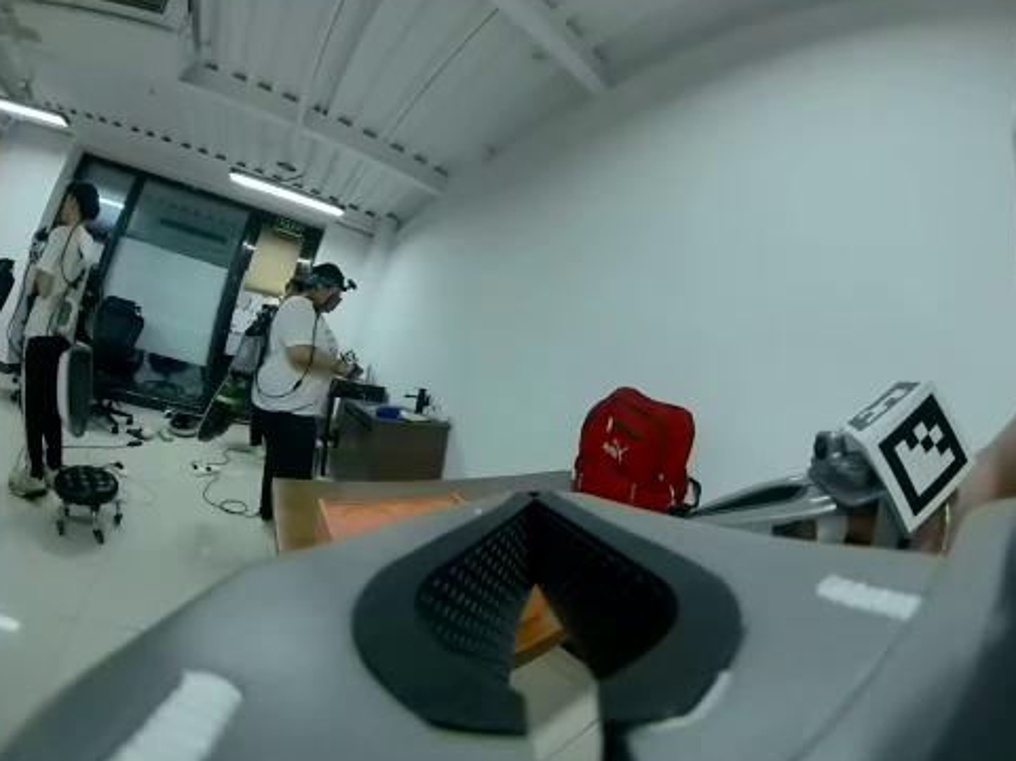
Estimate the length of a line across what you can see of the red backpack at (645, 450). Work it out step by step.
Real size ≈ 29.8 cm
Endpoints: (582, 435), (687, 461)
Size in the image = √((687 − 582)² + (461 − 435)²) = 108 px
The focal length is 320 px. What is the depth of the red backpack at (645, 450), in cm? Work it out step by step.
Distance = focal length × real size ÷ size in the image = 320 × 29.8 ÷ 108 = 88.3 cm
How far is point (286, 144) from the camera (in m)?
2.277
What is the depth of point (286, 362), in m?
1.320
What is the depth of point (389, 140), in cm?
229.6
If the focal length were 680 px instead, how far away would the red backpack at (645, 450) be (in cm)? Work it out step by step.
Distance = focal length × real size ÷ size in the image = 680 × 29.8 ÷ 108 = 187.6 cm
